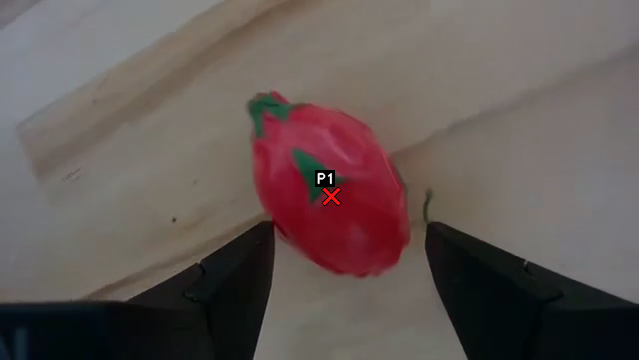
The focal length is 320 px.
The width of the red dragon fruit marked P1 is five centimetres.
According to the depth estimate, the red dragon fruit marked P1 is ten centimetres from the camera.
